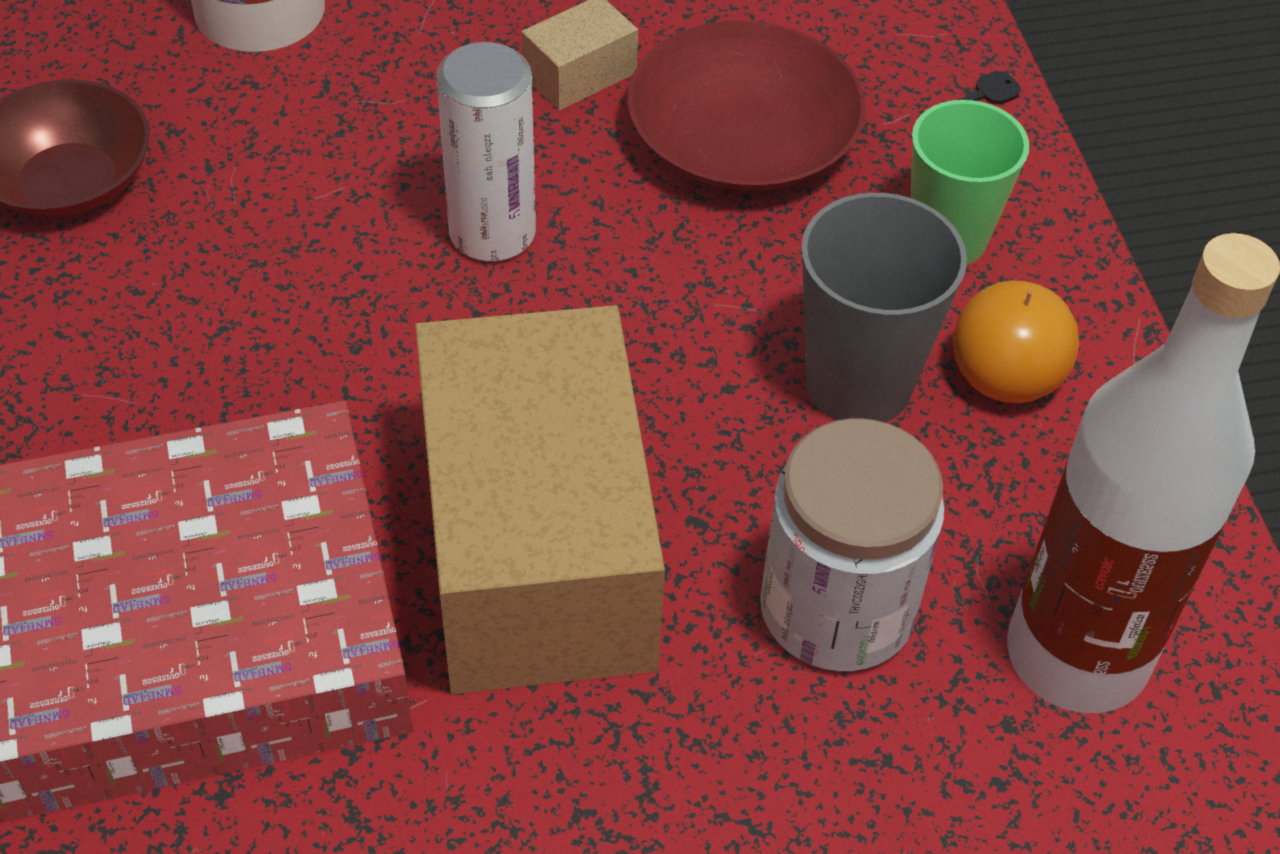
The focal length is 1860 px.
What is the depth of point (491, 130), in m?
1.04
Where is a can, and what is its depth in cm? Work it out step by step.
Position in the image: (488, 150)
Endpoints: (443, 153), (533, 150)
Size in pixels = √((533 - 443)² + (153 - 150)²) = 90 px
Physical size ≈ 5.2 cm
Distance = focal length · physical size / size in pixels = 1860 · 5.2 / 90 = 107.5 cm
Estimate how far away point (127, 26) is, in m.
1.25
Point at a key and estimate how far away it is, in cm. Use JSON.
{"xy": [995, 88], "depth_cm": 123.5}
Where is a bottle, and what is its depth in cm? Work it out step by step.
Position in the image: (1144, 496)
Endpoints: (1077, 434), (1231, 508)
Size in pixels = √((1231 - 1077)² + (508 - 434)²) = 171 px
Physical size ≈ 7.4 cm
Distance = focal length · physical size / size in pixels = 1860 · 7.4 / 171 = 80.5 cm
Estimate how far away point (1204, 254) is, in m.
0.74
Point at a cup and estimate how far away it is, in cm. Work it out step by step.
Position in the image: (971, 154)
Endpoints: (912, 154), (1008, 197)
Size in pixels = √((1008 - 912)² + (197 - 154)²) = 105 px
Physical size ≈ 6.2 cm
Distance = focal length · physical size / size in pixels = 1860 · 6.2 / 105 = 109.8 cm
